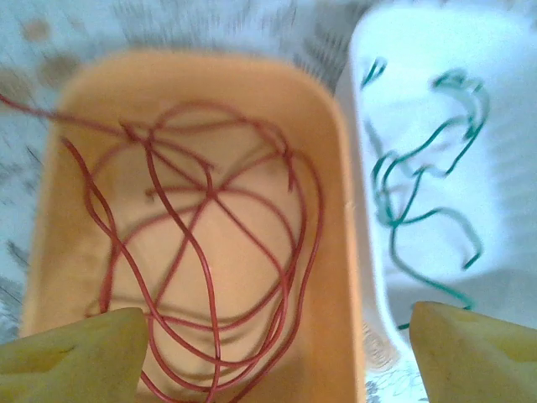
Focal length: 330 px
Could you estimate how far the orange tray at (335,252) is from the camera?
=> 195 millimeters
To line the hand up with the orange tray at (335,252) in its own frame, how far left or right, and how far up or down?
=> Right 36 millimeters; down 40 millimeters
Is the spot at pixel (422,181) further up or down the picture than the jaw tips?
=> Up
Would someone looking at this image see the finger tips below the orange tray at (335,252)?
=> Yes
